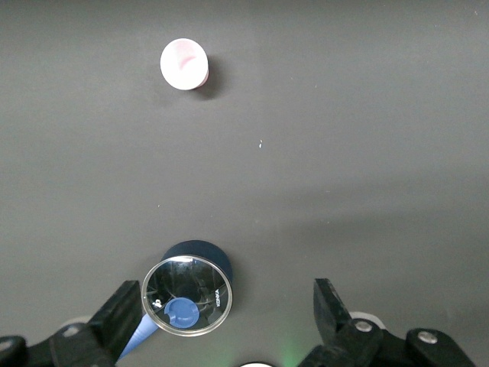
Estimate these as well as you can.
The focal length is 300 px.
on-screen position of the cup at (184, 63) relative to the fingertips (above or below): above
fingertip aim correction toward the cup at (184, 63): left: 97 millimeters, up: 242 millimeters
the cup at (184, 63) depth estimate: 502 millimeters
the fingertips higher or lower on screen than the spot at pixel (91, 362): higher
